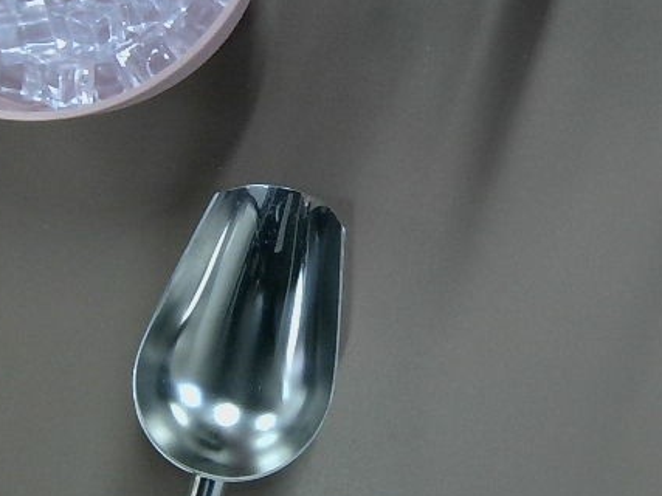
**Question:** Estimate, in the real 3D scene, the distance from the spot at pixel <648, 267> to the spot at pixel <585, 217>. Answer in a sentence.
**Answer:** The distance from the spot at pixel <648, 267> to the spot at pixel <585, 217> is 4.3 cm.

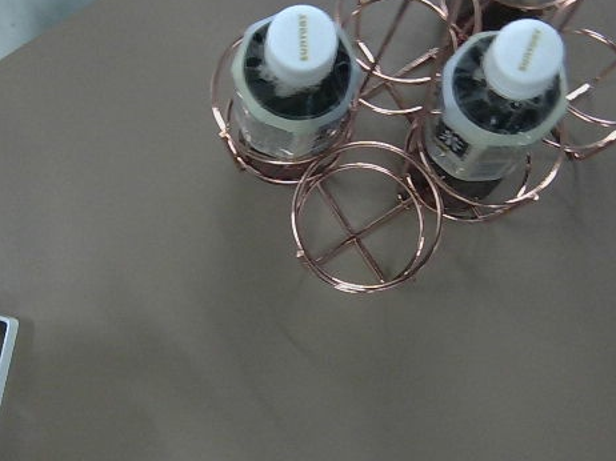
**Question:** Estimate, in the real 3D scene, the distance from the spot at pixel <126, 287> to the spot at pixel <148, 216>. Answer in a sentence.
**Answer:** The distance from the spot at pixel <126, 287> to the spot at pixel <148, 216> is 5.4 cm.

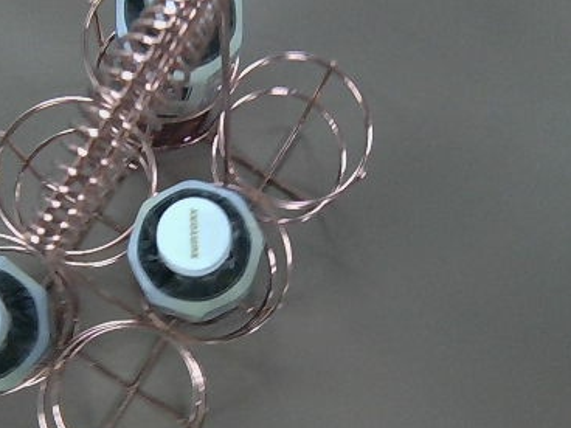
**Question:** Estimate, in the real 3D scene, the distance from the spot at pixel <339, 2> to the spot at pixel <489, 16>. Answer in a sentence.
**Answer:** The distance from the spot at pixel <339, 2> to the spot at pixel <489, 16> is 10.3 cm.

